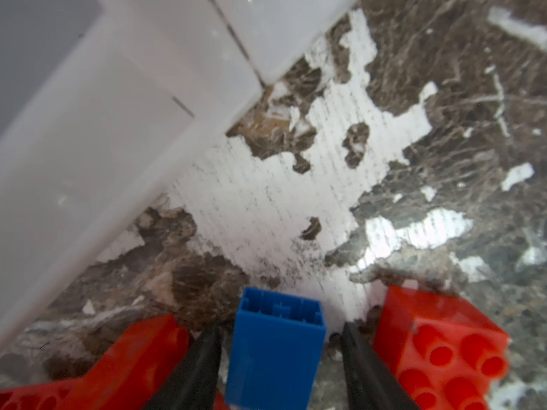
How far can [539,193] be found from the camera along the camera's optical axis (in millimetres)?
80

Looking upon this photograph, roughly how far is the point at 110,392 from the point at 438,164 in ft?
0.41

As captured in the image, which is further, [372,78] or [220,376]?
[220,376]

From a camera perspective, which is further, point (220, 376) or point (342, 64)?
point (220, 376)

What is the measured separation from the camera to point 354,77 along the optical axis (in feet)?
0.25

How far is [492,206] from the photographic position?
3.22 inches

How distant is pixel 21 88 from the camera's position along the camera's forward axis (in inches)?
3.24

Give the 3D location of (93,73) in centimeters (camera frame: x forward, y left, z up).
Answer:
(3.9, 3.0, 2.1)

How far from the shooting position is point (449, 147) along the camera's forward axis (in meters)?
0.08

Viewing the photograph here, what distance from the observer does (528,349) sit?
92 mm

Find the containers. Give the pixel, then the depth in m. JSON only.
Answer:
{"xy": [101, 124], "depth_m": 0.044}

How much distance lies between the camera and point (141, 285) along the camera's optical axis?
0.319ft

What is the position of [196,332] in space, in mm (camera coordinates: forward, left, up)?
(100, 33, -51)

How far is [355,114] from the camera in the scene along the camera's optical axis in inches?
3.11

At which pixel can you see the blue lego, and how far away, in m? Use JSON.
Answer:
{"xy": [276, 354], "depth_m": 0.081}

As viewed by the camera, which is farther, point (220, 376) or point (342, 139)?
point (220, 376)

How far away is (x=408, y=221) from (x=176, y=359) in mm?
102

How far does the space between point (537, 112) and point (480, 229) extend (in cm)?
4.1

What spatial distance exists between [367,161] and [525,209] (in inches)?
2.39
